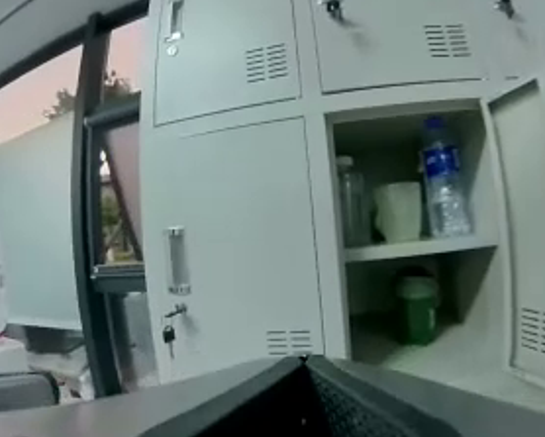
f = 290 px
green cup (x, y) = (414, 306)
the white cup depth (from camera) = 45.7 centimetres
